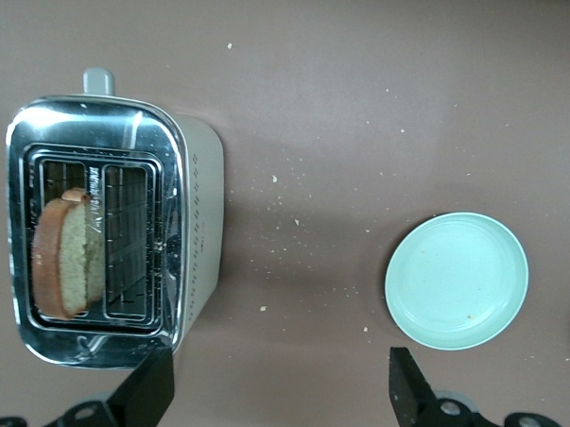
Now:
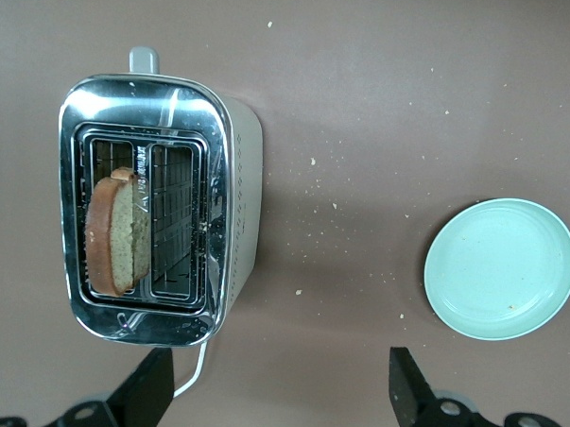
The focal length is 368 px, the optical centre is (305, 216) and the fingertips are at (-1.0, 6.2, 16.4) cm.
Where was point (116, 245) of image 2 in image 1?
[66, 267]
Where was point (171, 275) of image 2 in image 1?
[128, 295]
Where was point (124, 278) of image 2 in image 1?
[75, 300]
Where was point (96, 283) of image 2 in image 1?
[44, 307]
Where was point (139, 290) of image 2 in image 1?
[92, 312]
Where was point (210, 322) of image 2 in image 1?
[168, 342]
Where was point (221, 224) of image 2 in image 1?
[176, 243]
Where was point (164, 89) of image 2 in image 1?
[116, 110]
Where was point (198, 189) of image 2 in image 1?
[152, 209]
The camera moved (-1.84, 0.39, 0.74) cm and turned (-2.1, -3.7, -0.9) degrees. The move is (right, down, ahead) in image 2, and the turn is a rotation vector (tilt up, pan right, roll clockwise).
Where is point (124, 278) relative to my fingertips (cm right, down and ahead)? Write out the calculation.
Match in image 1: (75, 300)
Lens distortion: small
Corrected for the turn = (75, 300) rotated by (2.1, 3.7, 0.9) degrees = (107, 280)
Disparity in x = 107 - 124 = -17 px
Pixels from centre = 107 - 305 = -198 px
Depth = (focal length × move right - pixels from centre × move ahead) / disparity = (368 × (-1.84) - (-198) × 0.74) / (-17) = (-677.12 - (-146.52)) / (-17) = -530.6 / (-17) = 31.2 cm
Right of the camera ≈ -15.5 cm
Down from the camera ≈ 5.3 cm
Offset = (right, down, depth) - fingertips = (-15.5, 5.3, 31.2) - (-1.0, 6.2, 16.4) = (-14.5, -0.9, 14.8) cm
Between the fingers? no
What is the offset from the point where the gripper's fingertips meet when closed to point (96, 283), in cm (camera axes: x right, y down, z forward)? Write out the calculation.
Match in image 1: (44, 307)
Lens distortion: small, but the point shifts too little to triangulate reliably
Depth ≈ 29.2 cm
Right of the camera ≈ -16.8 cm
Down from the camera ≈ 5.4 cm
Offset = (right, down, depth) - fingertips = (-16.8, 5.4, 29.2) - (-1.0, 6.2, 16.4) = (-15.8, -0.8, 12.8) cm
Between the fingers? no
